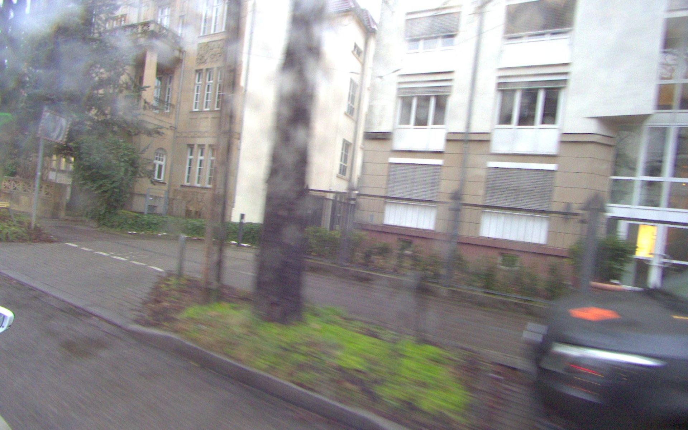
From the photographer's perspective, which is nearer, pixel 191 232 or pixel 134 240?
pixel 134 240

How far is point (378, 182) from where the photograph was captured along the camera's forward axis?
47.8 ft

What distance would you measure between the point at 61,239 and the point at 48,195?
6.74m

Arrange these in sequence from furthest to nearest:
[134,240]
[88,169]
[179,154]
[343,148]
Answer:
[343,148] → [179,154] → [88,169] → [134,240]

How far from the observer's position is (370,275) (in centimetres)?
815

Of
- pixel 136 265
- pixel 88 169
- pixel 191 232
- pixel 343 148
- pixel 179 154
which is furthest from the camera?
pixel 343 148

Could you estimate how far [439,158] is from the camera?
44.3 feet

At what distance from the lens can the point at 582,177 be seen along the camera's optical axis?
11.4m

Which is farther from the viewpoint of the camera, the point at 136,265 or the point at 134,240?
the point at 134,240

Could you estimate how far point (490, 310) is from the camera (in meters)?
6.81

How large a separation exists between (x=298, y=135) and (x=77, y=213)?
14.8 m

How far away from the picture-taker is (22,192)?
612 inches

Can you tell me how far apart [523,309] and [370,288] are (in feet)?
9.95

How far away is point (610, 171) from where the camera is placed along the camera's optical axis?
37.8ft

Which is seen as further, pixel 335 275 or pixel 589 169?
pixel 589 169

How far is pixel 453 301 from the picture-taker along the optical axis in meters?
7.28

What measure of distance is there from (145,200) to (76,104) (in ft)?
17.8

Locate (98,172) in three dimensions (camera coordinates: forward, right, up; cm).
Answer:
(1219, -854, 173)

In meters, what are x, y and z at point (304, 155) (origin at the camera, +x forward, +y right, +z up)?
(4.33, -0.50, 0.81)

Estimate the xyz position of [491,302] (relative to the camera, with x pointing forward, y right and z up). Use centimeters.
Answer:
(702, 290, -149)

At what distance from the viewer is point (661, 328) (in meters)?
2.39

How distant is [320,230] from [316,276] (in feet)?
9.61

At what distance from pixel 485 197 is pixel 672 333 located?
11.1 m
